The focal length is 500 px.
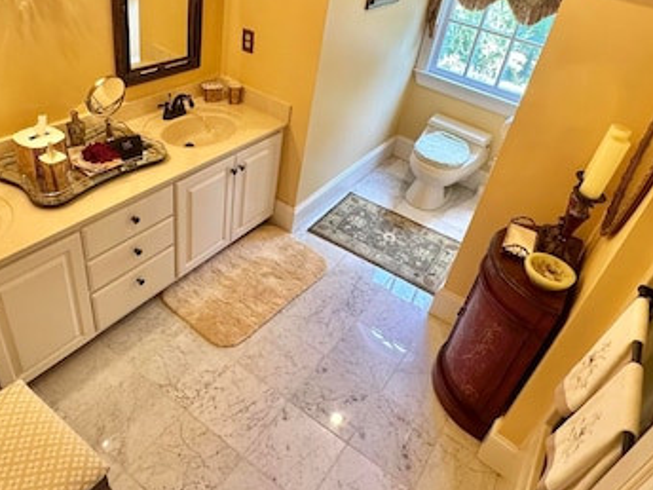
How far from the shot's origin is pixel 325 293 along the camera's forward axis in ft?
9.24

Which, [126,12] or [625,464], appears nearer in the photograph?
[625,464]

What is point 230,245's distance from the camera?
2988 millimetres

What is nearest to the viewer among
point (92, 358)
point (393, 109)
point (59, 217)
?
point (59, 217)

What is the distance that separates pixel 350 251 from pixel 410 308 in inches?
21.5

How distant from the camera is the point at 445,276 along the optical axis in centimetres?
303

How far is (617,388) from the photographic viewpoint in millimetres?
1110

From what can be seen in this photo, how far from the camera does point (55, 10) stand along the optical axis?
1930 millimetres

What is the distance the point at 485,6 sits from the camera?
10.2 feet

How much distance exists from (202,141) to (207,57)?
1.72 feet

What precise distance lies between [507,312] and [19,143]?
194 cm

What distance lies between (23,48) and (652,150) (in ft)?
7.83

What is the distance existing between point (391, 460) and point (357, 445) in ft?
0.48

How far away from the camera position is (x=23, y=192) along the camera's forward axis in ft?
6.29

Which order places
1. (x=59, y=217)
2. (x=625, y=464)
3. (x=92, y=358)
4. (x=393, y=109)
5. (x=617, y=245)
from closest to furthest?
(x=625, y=464), (x=617, y=245), (x=59, y=217), (x=92, y=358), (x=393, y=109)

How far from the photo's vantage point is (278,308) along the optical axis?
2.67 metres

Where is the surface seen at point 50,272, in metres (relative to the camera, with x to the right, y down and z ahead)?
(-1.04, 0.09, 1.88)

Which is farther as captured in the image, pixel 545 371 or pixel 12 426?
pixel 545 371

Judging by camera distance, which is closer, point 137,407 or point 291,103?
point 137,407

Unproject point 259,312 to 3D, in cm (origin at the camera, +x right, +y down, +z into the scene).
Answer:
(-35, 33, 263)

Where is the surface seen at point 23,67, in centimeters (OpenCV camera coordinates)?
(-123, -73, 194)

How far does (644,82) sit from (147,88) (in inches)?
87.6

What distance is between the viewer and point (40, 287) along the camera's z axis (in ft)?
6.15
